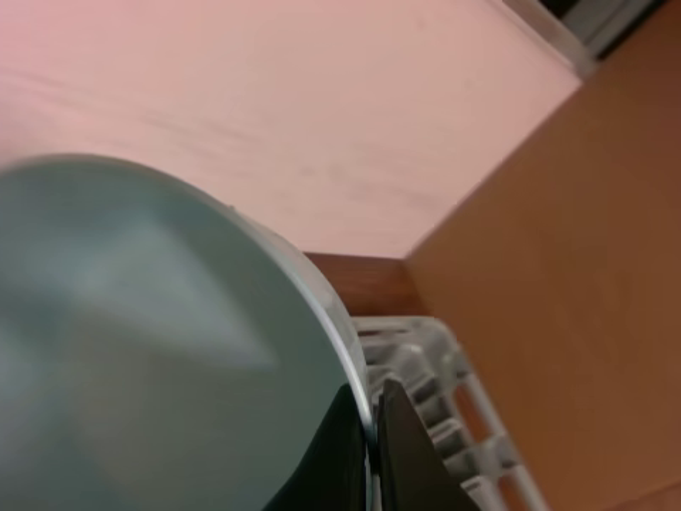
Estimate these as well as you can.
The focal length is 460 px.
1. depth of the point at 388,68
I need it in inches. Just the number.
16.2
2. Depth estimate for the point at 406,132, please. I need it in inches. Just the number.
19.4
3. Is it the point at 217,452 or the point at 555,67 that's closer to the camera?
point at 217,452
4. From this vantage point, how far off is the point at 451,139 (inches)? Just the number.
20.9
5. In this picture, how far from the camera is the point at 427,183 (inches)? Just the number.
23.0
